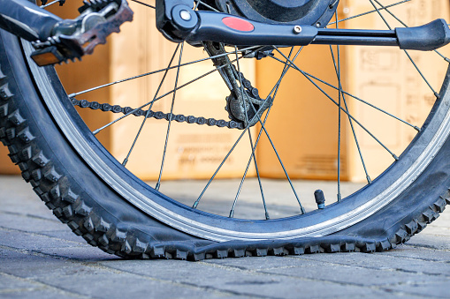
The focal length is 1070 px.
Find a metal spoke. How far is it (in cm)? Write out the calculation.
Location: (158, 71)
Opposite edges: (68, 95), (259, 46)
Apparent size = √((259 - 68)² + (95 - 46)²) = 197 px
Actual size ≈ 24.8 cm
Depth = focal length × actual size / apparent size = 1070 × 24.8 / 197 = 134.7 cm
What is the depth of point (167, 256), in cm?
126.6
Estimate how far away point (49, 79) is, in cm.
121.7
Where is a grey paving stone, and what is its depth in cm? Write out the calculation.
Location: (351, 275)
Opposite edges: (261, 270), (432, 279)
Apparent size = √((432 - 261)² + (279 - 270)²) = 171 px
Actual size ≈ 18.5 cm
Depth = focal length × actual size / apparent size = 1070 × 18.5 / 171 = 115.8 cm
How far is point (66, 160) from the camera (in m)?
1.211
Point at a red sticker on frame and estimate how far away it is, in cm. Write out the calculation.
Location: (238, 24)
Opposite edges: (222, 19), (254, 28)
Apparent size = √((254 - 222)² + (28 - 19)²) = 33 px
Actual size ≈ 3.7 cm
Depth = focal length × actual size / apparent size = 1070 × 3.7 / 33 = 120.0 cm
